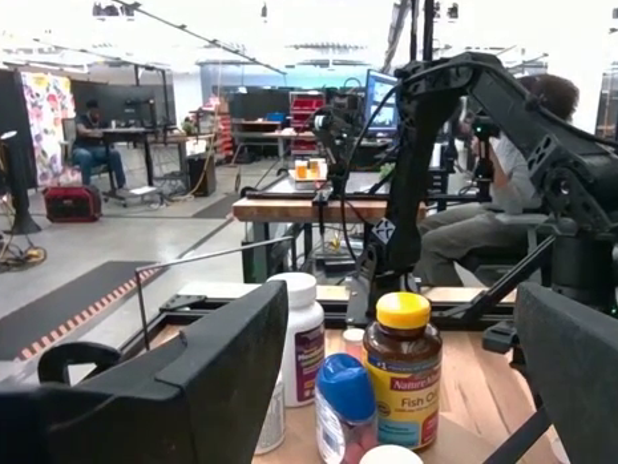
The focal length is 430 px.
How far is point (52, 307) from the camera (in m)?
2.610
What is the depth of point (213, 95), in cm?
523.9
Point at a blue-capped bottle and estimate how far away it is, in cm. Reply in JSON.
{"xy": [346, 404], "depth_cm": 34.8}
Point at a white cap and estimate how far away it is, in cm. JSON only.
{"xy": [302, 283], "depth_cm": 44.1}
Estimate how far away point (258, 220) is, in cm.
169.5
